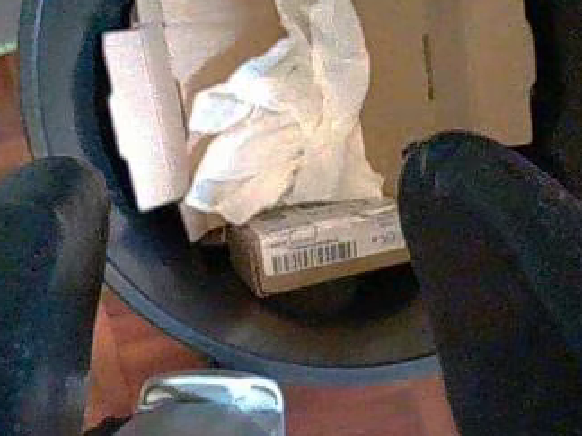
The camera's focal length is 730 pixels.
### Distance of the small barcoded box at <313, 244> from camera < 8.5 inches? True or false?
False.

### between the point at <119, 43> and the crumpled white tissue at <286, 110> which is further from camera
The crumpled white tissue at <286, 110>.

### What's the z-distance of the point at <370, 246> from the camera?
19.7 inches.

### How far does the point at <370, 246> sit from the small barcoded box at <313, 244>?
1.7 inches.

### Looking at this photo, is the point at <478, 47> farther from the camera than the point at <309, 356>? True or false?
True.

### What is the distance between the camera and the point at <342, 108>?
20.3 inches.

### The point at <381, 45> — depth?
19.7 inches.

